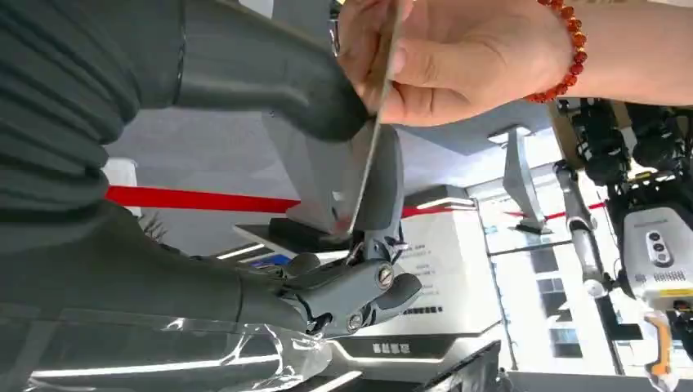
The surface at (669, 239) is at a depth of 1.30m.
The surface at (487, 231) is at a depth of 5.61m.
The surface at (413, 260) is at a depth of 5.21m.
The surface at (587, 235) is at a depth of 1.57m.
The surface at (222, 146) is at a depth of 2.55m.
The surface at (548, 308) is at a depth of 5.01m.
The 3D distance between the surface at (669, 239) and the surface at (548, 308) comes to 4.32m.
